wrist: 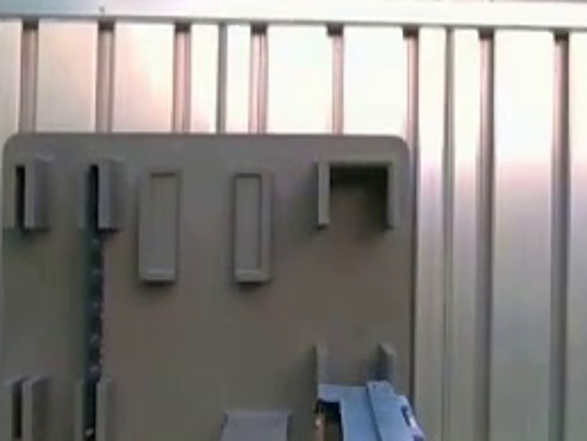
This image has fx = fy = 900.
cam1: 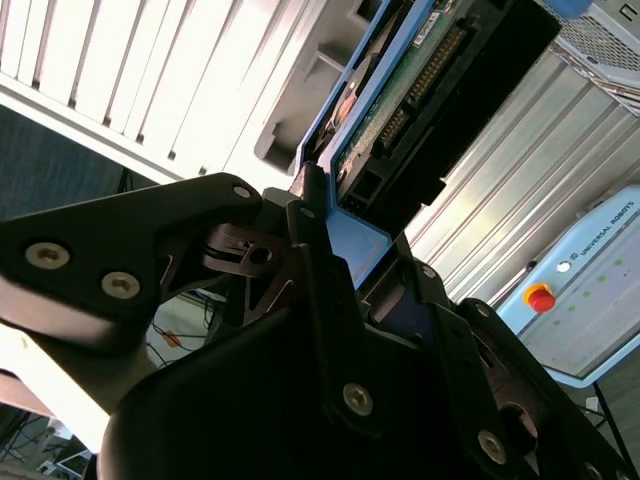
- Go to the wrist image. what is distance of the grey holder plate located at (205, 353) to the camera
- around 45.6 cm
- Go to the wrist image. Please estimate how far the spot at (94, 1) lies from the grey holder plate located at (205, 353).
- around 19.1 cm
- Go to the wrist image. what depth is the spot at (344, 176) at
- around 45.2 cm
